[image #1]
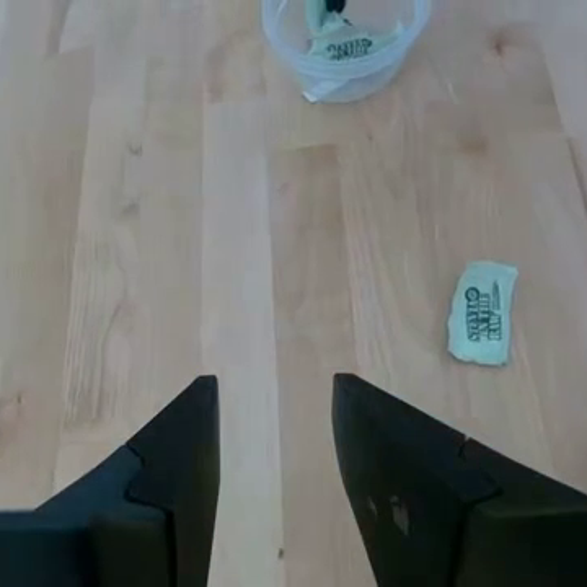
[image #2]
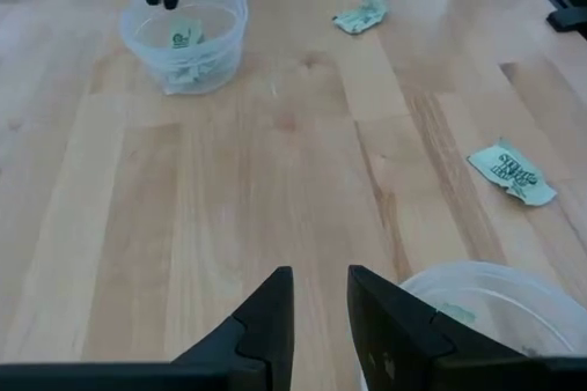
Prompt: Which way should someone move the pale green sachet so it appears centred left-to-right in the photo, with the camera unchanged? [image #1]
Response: Left.

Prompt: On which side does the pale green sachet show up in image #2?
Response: Right.

